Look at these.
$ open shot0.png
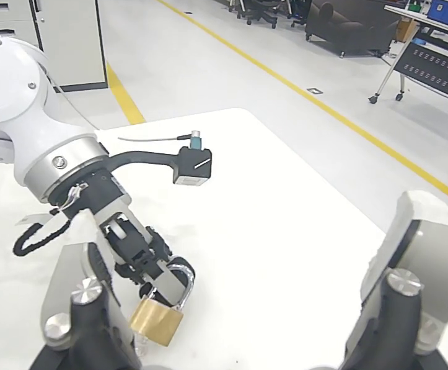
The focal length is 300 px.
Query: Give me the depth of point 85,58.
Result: 205 centimeters.
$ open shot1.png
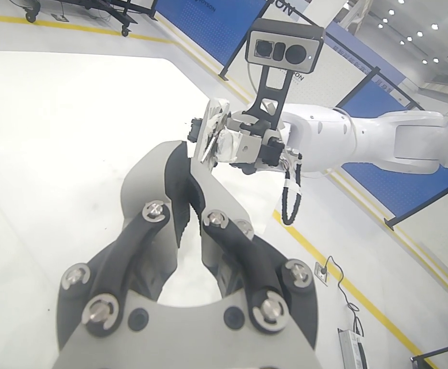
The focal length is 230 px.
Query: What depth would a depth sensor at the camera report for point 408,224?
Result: 309 centimeters.
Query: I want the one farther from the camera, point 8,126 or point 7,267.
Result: Point 8,126.
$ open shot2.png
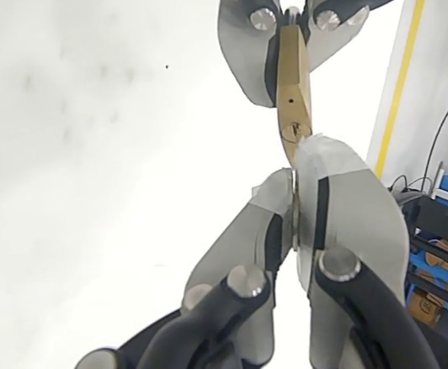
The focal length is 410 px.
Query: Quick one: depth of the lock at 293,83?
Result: 14 centimeters.
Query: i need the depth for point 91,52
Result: 22 centimeters.
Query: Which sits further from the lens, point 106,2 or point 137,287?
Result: Point 137,287.
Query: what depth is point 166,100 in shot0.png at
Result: 224 centimeters.
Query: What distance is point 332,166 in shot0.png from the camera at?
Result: 184 centimeters.
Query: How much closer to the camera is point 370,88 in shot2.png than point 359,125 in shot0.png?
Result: 190 centimeters.
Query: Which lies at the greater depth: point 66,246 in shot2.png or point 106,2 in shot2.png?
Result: Point 66,246 in shot2.png.
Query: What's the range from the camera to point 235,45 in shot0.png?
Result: 354 centimeters.
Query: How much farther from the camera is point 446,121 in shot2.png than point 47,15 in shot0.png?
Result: 94 centimeters.
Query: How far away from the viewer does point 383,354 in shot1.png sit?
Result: 154 centimeters.
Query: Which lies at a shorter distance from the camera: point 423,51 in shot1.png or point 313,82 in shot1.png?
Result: Point 313,82 in shot1.png.
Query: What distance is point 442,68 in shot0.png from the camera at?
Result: 220 centimeters.
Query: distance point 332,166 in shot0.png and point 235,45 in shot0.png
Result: 236 centimeters.
